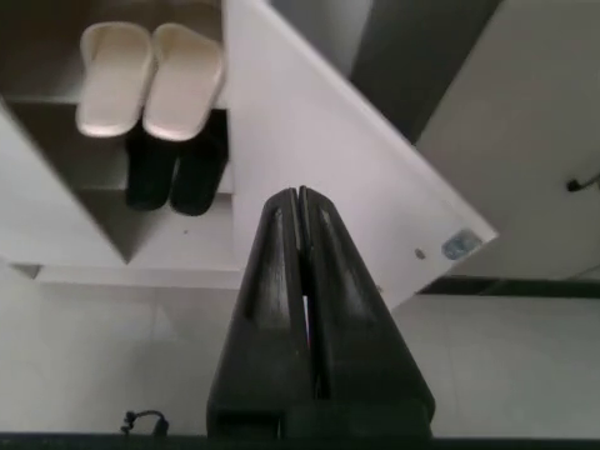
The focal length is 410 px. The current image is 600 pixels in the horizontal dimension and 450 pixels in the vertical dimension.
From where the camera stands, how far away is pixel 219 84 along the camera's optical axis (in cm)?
56.0

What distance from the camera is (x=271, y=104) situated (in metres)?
0.40

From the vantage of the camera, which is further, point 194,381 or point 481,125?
point 194,381

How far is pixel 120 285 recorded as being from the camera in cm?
107.3

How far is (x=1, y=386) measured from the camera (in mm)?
954

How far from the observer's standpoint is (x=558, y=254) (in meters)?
0.94

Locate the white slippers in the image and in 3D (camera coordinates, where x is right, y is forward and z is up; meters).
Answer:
[148, 81], at (-0.212, 0.558, 0.200)

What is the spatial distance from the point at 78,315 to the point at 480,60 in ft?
3.46

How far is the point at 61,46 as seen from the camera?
0.58m

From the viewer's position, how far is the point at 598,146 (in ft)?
1.90

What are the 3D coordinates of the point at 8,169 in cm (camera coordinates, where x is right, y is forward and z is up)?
(-42.0, 56.1, 8.0)

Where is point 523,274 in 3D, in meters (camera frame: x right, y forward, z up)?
(0.542, 1.046, -0.120)

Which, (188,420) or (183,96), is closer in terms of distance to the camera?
(183,96)

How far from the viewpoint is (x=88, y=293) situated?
1060 mm

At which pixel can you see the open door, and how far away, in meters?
[334, 163], 0.369 meters

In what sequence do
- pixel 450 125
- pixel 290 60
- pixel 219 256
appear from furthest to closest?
pixel 219 256, pixel 450 125, pixel 290 60

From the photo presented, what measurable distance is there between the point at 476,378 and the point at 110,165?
1058 millimetres

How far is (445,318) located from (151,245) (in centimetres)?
81.8

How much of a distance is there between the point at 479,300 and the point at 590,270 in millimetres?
275
